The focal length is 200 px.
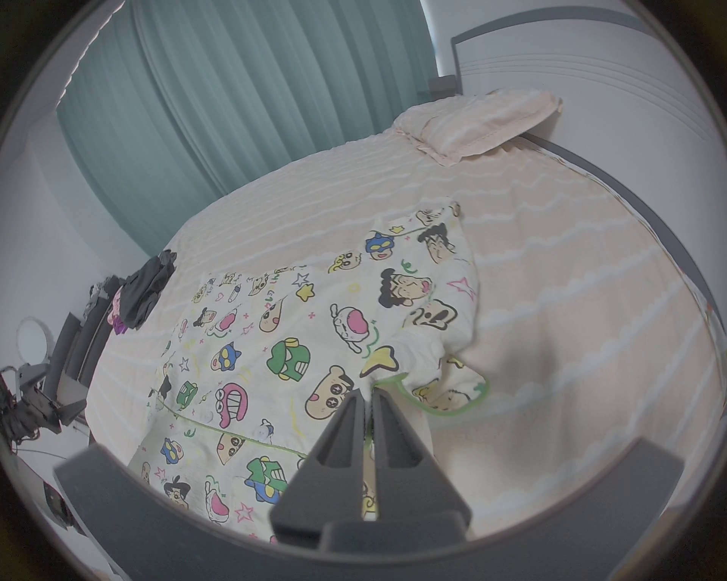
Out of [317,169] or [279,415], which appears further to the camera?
[317,169]

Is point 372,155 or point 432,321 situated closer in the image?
point 432,321

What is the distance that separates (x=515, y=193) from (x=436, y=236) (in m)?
0.212

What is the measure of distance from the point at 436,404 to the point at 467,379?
31 mm

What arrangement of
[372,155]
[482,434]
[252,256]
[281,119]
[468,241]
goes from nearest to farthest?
[482,434] → [468,241] → [252,256] → [372,155] → [281,119]

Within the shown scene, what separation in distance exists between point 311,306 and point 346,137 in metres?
1.364

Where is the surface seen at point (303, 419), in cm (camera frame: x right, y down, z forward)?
(-5.4, 11.5, 15.2)

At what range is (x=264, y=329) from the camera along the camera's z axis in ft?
0.756

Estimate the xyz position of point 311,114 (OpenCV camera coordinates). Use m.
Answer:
(-0.328, -1.120, 0.952)

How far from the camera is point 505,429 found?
110 millimetres

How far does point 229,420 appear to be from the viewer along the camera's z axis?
0.163 meters

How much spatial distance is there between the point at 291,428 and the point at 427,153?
2.089 ft

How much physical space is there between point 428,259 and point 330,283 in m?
0.119

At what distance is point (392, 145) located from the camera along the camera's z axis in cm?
59.8

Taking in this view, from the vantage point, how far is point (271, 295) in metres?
0.267

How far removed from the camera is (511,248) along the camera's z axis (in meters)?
0.210

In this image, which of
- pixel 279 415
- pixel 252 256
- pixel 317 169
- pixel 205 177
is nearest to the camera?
pixel 279 415

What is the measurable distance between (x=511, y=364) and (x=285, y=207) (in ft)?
1.898

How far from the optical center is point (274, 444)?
0.467 feet

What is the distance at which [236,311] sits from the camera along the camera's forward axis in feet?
0.871

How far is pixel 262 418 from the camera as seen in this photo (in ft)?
0.532

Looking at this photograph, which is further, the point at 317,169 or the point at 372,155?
the point at 317,169

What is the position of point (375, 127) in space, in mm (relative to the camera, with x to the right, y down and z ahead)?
(81, -1109, 1082)
